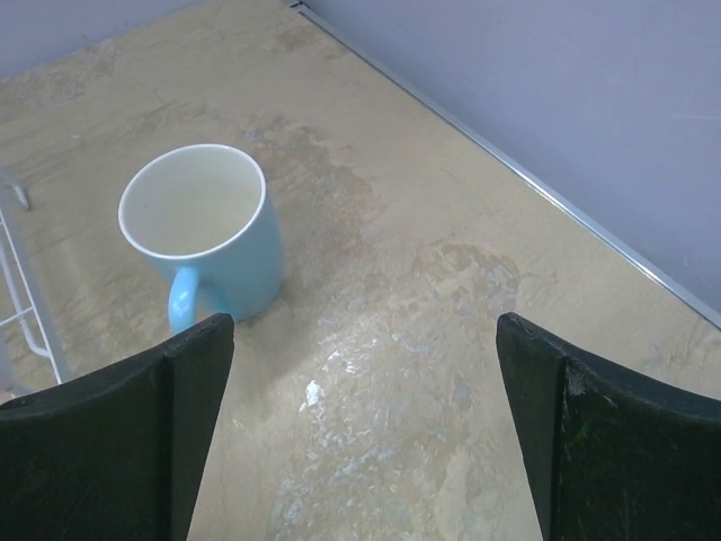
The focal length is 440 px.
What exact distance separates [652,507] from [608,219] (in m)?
0.358

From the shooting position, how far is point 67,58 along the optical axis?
1.619ft

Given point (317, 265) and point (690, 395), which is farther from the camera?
point (317, 265)

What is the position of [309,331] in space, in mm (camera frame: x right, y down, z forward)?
(-42, 39, 314)

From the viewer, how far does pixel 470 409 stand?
0.283 meters

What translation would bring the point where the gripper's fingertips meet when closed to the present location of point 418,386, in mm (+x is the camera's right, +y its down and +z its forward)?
(34, 56, 142)

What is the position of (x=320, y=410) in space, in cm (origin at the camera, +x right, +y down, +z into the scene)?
(-3.1, 8.7, 28.5)

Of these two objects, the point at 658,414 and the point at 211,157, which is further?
the point at 211,157

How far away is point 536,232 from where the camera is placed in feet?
1.158

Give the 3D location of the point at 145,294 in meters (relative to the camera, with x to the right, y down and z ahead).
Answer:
(-0.168, 0.014, 0.333)

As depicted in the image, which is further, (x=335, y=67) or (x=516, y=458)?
(x=335, y=67)

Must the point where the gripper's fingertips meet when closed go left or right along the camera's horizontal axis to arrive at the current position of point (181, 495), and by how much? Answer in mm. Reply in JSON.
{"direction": "left", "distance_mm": 45}

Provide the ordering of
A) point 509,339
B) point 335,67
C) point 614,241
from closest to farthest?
point 509,339 → point 614,241 → point 335,67

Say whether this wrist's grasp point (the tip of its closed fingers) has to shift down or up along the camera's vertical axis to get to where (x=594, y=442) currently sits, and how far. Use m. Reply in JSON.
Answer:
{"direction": "down", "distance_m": 0.017}

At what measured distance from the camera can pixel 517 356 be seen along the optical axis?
0.429 ft

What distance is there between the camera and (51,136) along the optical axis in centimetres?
42.6

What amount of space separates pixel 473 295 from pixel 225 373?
22.3 centimetres

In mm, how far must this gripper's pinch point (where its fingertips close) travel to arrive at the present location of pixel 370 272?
189

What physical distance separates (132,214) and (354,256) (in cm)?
15.8

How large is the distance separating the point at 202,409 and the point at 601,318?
0.941 ft

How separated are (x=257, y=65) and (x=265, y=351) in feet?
1.084

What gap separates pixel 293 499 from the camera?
0.848ft

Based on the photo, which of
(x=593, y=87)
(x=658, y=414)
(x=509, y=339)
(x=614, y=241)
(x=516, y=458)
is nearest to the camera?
(x=658, y=414)

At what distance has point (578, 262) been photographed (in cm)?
33.8

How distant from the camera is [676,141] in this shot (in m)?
0.298

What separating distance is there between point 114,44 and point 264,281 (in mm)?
417

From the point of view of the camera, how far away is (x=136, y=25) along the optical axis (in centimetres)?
52.3
